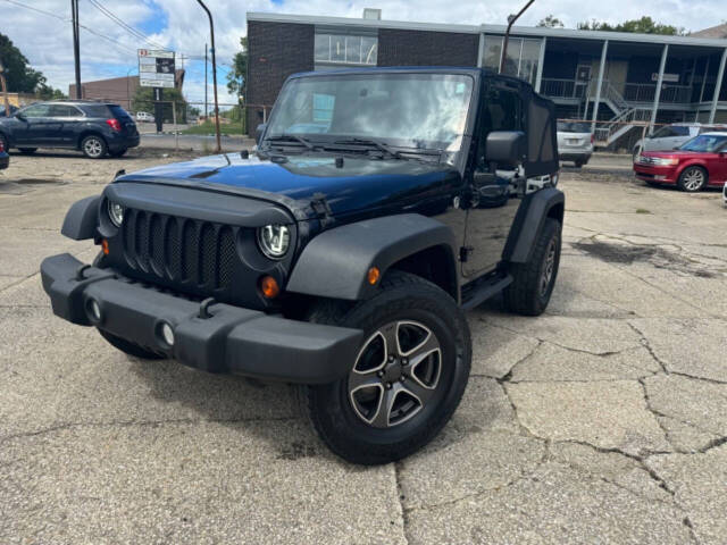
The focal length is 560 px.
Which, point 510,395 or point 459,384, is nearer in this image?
point 459,384

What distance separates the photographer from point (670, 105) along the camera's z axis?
1387 inches

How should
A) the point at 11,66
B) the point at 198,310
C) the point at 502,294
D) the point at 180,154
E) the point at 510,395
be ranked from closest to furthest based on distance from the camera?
the point at 198,310 → the point at 510,395 → the point at 502,294 → the point at 180,154 → the point at 11,66

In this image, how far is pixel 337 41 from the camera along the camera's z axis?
101 feet

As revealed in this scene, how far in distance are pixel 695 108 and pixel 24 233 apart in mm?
38726

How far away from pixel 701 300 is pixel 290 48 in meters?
29.1

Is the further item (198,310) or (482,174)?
(482,174)

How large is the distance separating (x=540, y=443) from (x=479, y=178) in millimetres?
1540

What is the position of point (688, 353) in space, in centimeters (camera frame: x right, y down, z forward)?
(227, 57, 388)

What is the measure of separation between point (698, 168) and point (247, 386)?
14.5 meters

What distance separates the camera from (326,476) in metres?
2.39

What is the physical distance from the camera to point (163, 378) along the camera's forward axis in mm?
3240

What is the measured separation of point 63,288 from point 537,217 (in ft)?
10.2

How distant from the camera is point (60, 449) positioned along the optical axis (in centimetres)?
254

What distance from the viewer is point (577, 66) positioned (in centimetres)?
3391

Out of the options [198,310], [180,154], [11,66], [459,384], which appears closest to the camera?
[198,310]

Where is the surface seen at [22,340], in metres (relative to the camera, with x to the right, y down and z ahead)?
(-2.29, 0.45, 3.73)

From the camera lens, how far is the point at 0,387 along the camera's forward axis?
308 cm

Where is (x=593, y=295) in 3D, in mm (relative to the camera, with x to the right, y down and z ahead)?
(2173, 220, 5258)

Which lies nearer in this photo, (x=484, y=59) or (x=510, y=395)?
(x=510, y=395)

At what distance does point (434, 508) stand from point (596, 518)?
631 mm

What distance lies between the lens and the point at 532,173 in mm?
4215

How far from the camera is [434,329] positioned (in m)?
2.49
